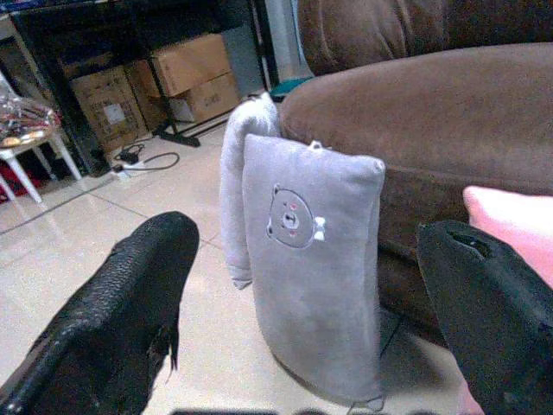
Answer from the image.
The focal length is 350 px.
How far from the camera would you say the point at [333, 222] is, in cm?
~42.5 centimeters
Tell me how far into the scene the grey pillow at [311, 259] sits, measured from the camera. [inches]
~17.9 inches
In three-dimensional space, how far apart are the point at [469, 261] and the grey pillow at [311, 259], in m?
~0.385 meters
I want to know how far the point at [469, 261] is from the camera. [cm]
~7.4 centimeters
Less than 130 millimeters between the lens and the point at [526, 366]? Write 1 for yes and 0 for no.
1
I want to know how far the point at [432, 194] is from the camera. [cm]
~44.1 centimeters
